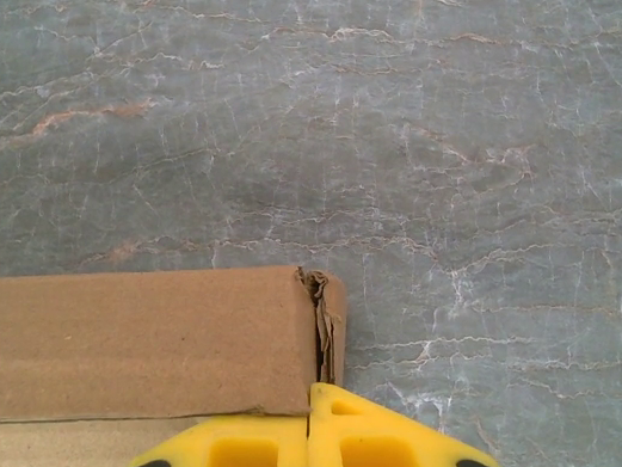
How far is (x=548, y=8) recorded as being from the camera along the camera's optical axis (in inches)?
12.34

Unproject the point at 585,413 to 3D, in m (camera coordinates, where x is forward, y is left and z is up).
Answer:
(0.251, -0.149, -0.098)

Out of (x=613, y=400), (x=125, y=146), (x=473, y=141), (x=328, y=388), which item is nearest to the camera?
(x=328, y=388)

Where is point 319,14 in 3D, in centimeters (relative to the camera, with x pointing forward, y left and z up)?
(32.7, -0.6, 15.4)

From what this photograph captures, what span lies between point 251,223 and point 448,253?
122 mm

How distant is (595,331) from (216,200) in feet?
0.778

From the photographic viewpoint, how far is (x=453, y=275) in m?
0.276

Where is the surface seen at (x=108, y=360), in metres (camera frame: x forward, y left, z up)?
(0.107, 0.047, -0.029)

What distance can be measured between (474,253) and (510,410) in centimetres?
8.9

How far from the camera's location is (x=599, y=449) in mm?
247

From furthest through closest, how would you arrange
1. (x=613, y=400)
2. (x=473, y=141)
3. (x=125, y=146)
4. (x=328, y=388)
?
(x=125, y=146) → (x=473, y=141) → (x=613, y=400) → (x=328, y=388)

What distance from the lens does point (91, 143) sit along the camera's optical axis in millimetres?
318

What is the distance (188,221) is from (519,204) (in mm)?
206

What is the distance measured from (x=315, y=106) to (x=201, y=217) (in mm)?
105

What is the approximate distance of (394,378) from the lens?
0.264 m

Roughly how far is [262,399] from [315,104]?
0.248m

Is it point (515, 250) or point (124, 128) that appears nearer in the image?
point (515, 250)

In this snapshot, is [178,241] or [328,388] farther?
[178,241]

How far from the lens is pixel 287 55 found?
32.1 cm

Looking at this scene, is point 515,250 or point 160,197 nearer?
point 515,250

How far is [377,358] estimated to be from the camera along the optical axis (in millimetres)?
268

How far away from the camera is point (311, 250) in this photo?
287 mm

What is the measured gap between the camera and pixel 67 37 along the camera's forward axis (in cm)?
34.1
